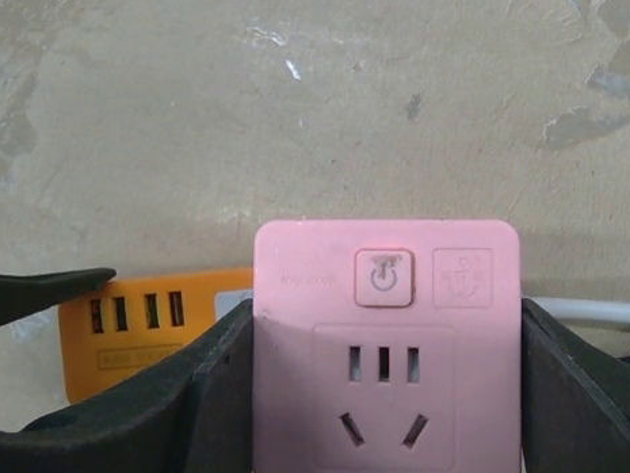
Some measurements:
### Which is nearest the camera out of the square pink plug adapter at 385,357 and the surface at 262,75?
The nearer one is the square pink plug adapter at 385,357.

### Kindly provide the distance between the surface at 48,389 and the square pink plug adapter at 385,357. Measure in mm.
Looks like 203 mm.

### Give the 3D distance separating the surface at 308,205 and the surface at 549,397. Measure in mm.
roughly 148 mm

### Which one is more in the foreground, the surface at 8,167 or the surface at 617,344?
the surface at 617,344

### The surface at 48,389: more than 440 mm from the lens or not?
no

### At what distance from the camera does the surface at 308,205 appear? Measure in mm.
That's 243 mm.

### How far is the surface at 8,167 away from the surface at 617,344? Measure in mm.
About 269 mm apart.

